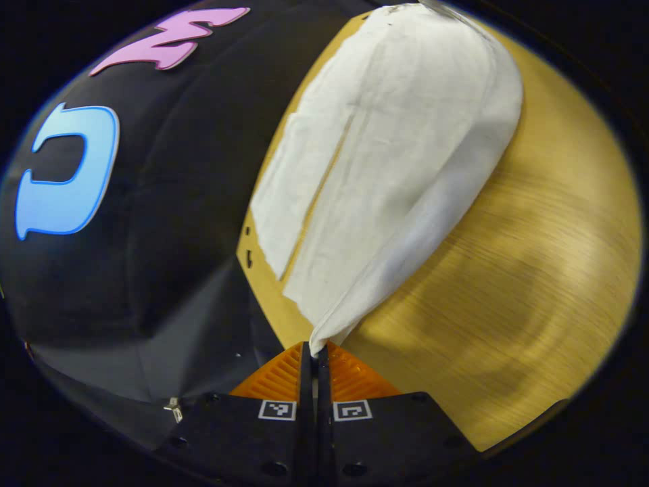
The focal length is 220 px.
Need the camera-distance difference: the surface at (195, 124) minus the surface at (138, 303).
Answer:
-5.1 centimetres
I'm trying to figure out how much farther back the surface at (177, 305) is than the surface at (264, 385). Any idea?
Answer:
37.2 centimetres
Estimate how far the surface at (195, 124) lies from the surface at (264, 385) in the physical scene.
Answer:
47.5 centimetres
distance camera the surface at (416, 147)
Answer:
16.7 centimetres
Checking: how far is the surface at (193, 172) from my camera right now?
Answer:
36.5 centimetres
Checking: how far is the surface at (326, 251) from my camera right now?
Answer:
24.7 centimetres
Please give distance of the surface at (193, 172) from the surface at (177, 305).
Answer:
37.9 centimetres
